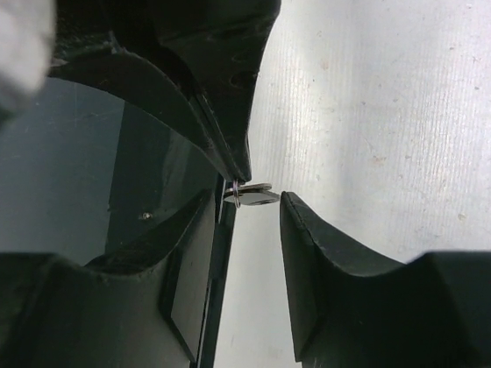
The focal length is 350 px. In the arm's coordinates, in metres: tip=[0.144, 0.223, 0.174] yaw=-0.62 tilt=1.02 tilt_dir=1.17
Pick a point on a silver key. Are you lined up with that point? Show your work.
Silver key: pixel (253, 194)
Where the gripper would land if lowered straight down: (315, 198)
Offset right in the image ≈ -0.005 m
Offset up in the image ≈ 0.003 m
Image right, in the arm's axes = (cos(yaw), sin(yaw)) = (cos(-0.62), sin(-0.62)) = (0.814, -0.581)
Image up, in the arm's axes = (-sin(yaw), cos(yaw)) = (0.581, 0.814)
Move = offset right × image right + offset up × image up = -0.005 × (0.814, -0.581) + 0.003 × (0.581, 0.814) = (-0.002, 0.005) m
Goal = tip + move = (0.144, 0.223) + (-0.002, 0.005) = (0.142, 0.228) m
Length of the move = √((-0.002)² + 0.005²) = 0.005 m
Lined up (within 0.02 m)? 0.005 < 0.02, so yes
